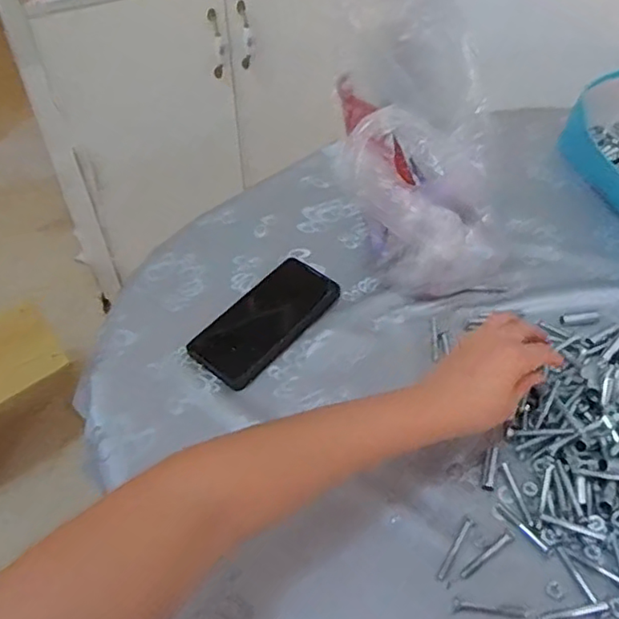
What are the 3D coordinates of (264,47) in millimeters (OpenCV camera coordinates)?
(-96, -553, 1277)

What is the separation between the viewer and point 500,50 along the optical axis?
1084 mm

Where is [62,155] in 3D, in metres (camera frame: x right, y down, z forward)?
(-0.541, -0.336, 1.324)

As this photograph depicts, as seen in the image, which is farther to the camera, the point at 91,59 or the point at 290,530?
the point at 91,59

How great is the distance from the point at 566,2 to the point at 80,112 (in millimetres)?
935

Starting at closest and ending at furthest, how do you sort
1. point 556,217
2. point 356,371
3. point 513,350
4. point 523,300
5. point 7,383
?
1. point 513,350
2. point 356,371
3. point 523,300
4. point 556,217
5. point 7,383

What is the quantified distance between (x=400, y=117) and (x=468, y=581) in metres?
0.392

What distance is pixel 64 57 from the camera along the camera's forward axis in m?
1.145

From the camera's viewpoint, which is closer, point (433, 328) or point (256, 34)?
point (433, 328)

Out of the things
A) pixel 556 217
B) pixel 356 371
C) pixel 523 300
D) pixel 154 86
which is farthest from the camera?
pixel 154 86

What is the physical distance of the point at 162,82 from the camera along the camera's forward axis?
127.2 cm

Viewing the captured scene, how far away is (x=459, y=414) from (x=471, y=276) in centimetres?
19.9

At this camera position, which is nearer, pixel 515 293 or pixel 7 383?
pixel 515 293

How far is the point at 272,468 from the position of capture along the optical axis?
382mm

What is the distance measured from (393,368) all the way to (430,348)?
0.154 ft

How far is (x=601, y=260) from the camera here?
70.0 centimetres

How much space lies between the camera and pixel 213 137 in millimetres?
1419

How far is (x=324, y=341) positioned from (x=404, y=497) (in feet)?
0.584

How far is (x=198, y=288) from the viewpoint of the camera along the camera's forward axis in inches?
26.63

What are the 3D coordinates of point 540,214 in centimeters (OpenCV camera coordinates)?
(28.8, -11.9, 75.6)

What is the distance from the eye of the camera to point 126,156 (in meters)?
1.382

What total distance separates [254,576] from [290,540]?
0.128 ft

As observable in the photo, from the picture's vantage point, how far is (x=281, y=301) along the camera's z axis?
25.68 inches
